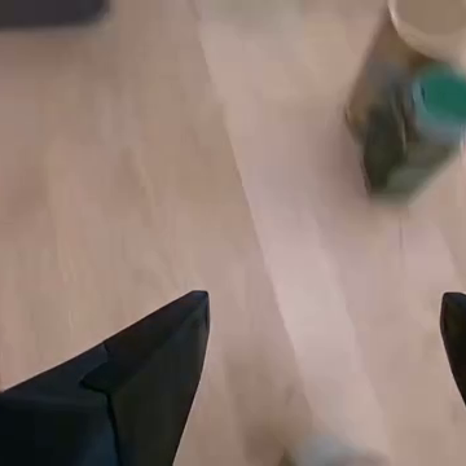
Relative to the green lid seen at (445,92), the gripper is on the left.
To reach the horizontal middle of the picture, the green-lidded spice jar seen at (426,117) must slide left.
